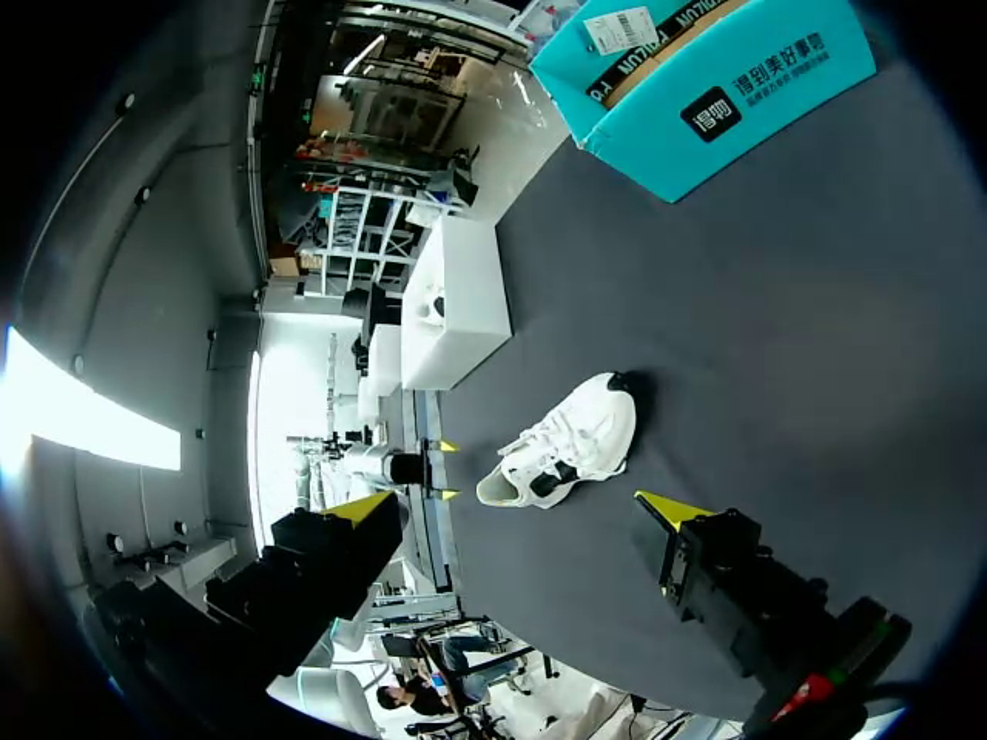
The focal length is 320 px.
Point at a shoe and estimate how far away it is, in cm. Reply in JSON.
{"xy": [580, 443], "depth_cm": 35.0}
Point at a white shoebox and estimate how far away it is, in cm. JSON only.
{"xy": [457, 265], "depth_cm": 62.7}
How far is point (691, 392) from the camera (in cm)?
31.7
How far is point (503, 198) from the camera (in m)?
2.417
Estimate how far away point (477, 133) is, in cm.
303.3
